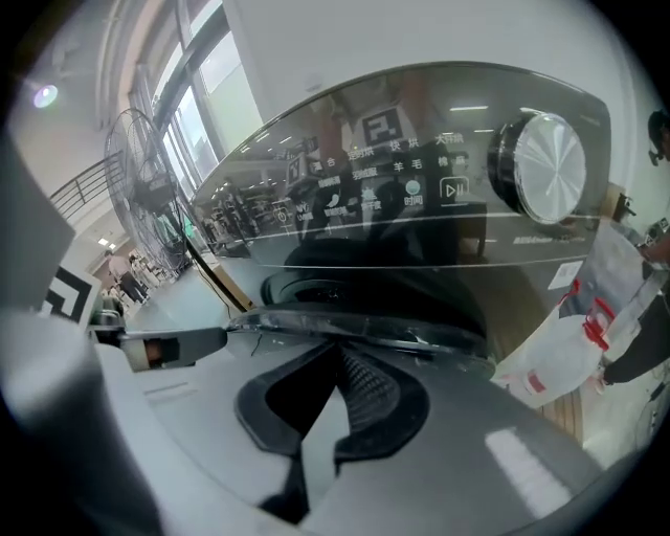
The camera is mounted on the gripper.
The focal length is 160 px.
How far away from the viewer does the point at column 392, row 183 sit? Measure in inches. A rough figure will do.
3
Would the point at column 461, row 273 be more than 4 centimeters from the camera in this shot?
yes
